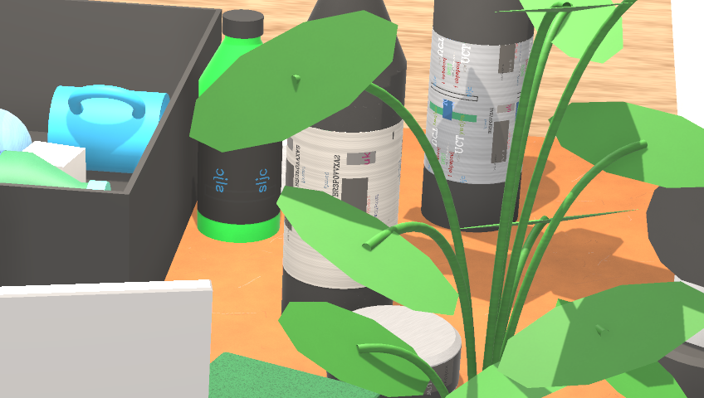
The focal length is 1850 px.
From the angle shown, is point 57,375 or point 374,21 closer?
point 374,21

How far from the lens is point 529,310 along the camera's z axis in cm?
128.8

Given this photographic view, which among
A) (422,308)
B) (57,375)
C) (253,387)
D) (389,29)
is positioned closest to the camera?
(422,308)

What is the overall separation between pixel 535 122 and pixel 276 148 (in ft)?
1.687

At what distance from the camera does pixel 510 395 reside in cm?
78.7

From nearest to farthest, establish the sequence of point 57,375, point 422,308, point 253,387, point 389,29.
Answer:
1. point 422,308
2. point 389,29
3. point 57,375
4. point 253,387

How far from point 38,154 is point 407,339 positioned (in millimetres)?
380

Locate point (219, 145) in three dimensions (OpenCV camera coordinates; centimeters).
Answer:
(-5.0, -2.0, 69.6)

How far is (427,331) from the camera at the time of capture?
46.22 inches

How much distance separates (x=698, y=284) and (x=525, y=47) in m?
0.291

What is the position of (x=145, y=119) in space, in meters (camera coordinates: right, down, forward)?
(-0.161, -0.062, 1.442)

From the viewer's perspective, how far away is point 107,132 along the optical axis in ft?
4.733

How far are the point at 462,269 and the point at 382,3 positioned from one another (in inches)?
16.14

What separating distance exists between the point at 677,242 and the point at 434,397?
0.179m

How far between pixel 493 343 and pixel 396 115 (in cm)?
38.8

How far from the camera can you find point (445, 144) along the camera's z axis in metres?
1.392

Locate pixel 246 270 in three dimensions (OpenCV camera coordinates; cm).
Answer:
(-7.6, 5.2, 132.8)

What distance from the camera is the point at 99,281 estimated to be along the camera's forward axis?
116.5cm

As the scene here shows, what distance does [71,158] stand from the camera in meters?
1.393

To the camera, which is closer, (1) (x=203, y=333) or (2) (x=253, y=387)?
(1) (x=203, y=333)

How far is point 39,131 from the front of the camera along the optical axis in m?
1.558

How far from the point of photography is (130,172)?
1470 millimetres

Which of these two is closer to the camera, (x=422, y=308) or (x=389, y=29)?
(x=422, y=308)
